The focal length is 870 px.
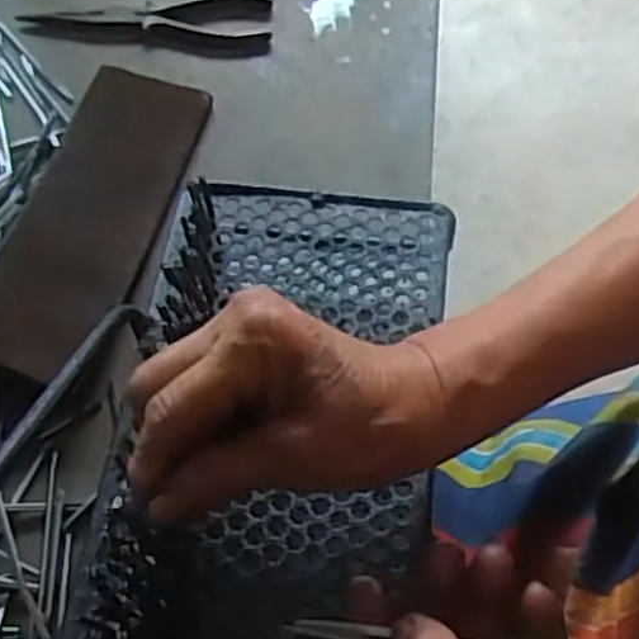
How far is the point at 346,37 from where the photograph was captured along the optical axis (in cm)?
66.2

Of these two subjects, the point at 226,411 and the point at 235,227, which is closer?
the point at 226,411

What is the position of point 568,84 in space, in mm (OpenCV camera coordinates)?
(383, -362, 1382)

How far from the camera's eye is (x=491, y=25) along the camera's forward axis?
1.43 meters

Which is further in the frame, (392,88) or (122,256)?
(392,88)

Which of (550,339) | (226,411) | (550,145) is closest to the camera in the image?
(226,411)

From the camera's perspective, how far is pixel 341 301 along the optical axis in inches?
17.41

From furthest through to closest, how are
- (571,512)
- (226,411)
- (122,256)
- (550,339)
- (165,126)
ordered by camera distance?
(165,126), (122,256), (571,512), (550,339), (226,411)

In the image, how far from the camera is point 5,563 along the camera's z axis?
44.2 cm

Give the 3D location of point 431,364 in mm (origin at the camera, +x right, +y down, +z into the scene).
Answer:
(41, 17, 324)

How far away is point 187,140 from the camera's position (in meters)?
0.60

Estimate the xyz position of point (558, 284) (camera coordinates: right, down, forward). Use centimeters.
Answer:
(9.1, -1.3, 33.7)

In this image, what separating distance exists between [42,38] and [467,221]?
697 mm

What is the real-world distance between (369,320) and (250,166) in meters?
0.20

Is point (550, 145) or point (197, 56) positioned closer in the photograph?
point (197, 56)

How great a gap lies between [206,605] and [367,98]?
39.7 centimetres

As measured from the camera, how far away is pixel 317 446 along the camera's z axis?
0.958ft

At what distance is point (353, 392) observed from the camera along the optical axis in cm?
29.6

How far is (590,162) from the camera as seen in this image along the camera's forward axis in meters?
1.28

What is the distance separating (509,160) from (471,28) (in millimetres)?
277

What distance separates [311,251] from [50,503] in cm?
19.4

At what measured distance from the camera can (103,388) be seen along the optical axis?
1.636 ft

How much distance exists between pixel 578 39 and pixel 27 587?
128.3cm
